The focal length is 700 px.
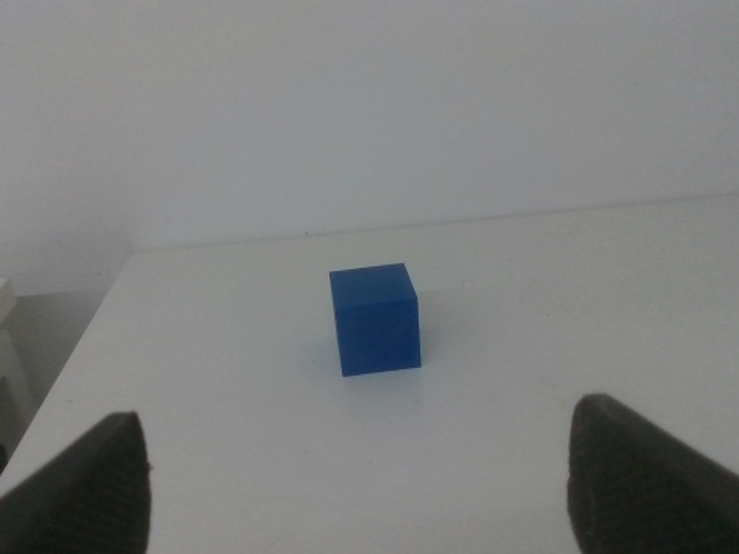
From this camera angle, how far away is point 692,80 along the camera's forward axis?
60.6 cm

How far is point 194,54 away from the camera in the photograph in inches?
22.17

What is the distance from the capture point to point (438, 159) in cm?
61.9

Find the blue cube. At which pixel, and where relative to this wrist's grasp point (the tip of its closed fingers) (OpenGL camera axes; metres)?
[374,319], offset (0.004, 0.006, -0.299)

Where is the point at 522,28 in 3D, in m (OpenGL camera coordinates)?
(0.124, 0.202, -0.575)

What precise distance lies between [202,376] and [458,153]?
0.303 m

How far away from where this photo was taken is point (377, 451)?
15.04 inches

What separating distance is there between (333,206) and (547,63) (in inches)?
8.57

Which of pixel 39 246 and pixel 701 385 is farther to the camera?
pixel 39 246

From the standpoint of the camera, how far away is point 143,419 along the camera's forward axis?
42.1 cm

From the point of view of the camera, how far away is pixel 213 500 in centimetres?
35.8

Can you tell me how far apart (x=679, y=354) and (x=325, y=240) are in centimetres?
31.4

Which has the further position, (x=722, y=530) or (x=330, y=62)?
(x=330, y=62)

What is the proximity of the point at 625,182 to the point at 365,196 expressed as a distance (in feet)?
0.773

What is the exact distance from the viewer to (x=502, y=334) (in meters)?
0.473

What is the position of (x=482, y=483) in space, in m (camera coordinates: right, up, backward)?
(0.057, -0.104, -0.354)

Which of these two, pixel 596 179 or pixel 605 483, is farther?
pixel 596 179

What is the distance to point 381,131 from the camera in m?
0.604
